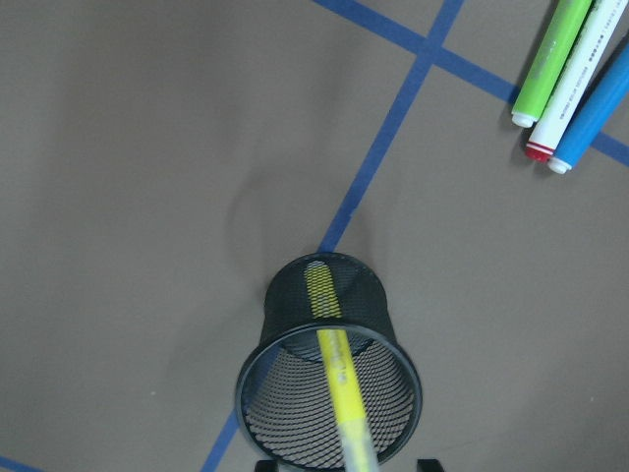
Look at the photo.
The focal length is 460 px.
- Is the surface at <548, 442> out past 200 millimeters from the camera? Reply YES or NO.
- YES.
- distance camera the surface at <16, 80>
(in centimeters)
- 26.4 centimeters.
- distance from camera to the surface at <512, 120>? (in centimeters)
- 27.0 centimeters.
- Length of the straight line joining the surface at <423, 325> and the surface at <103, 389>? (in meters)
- 0.234 meters.
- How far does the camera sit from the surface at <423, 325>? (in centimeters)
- 31.3 centimeters.
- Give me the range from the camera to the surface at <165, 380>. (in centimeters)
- 32.8 centimeters.
